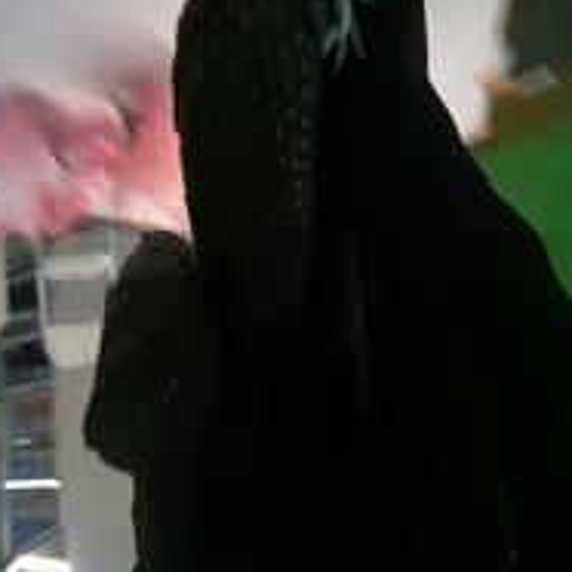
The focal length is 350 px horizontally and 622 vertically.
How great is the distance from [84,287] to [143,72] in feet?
9.11

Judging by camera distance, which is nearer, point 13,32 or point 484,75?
point 13,32

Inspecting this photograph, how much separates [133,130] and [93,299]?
275.1cm

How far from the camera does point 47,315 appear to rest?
2.47 metres

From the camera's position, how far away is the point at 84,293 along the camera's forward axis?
2.57m

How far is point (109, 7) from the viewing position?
0.13 meters

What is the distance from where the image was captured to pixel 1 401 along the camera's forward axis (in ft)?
13.22

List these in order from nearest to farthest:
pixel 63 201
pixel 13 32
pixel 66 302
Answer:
pixel 13 32
pixel 63 201
pixel 66 302

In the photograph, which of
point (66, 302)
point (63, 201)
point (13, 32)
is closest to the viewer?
point (13, 32)

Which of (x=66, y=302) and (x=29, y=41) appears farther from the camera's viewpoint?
(x=66, y=302)

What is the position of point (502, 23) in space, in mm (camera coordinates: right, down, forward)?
(113, -77, 173)

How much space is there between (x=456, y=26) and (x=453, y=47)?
16 mm

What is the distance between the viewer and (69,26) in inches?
5.33

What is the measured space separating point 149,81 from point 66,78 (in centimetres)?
3.4

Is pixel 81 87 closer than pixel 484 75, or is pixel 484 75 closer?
pixel 81 87

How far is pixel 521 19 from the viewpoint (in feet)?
0.56

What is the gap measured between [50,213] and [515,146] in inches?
15.79

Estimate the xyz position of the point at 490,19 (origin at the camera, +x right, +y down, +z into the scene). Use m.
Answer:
(0.104, -0.076, 0.168)

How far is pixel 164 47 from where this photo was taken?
150mm

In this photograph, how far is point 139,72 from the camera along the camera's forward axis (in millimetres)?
160

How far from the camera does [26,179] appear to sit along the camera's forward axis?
0.18m

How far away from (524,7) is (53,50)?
0.21 m

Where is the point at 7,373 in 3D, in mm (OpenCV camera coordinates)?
(-3090, 547, 4017)
